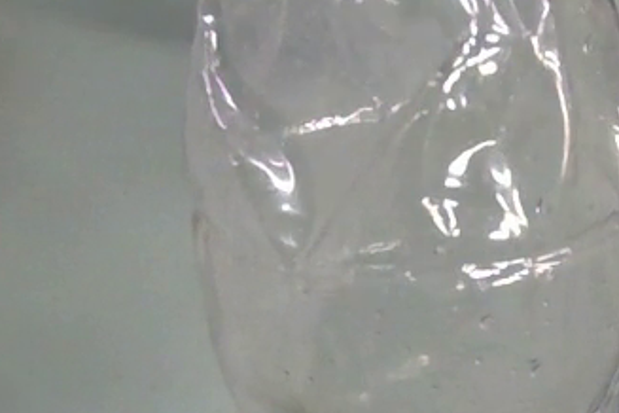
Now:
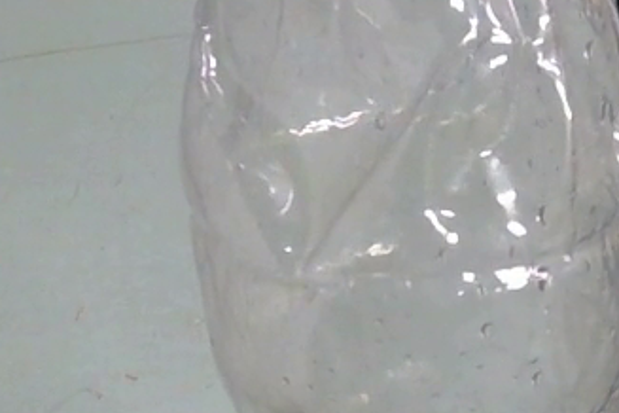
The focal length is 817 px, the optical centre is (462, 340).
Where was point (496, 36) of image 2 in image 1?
moved
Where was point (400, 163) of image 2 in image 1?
moved
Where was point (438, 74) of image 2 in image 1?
moved
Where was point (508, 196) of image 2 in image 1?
moved
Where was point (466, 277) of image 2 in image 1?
moved
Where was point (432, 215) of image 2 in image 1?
moved
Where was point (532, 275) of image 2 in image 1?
moved
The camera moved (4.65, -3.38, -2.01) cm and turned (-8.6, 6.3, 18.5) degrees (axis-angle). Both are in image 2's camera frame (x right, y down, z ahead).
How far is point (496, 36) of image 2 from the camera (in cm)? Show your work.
Same point in image 1: it moved, so can't triangulate
Depth by eye ≈ 7.6 cm
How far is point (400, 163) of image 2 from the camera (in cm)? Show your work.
Same point in image 1: it moved, so can't triangulate
Depth by eye ≈ 7.5 cm
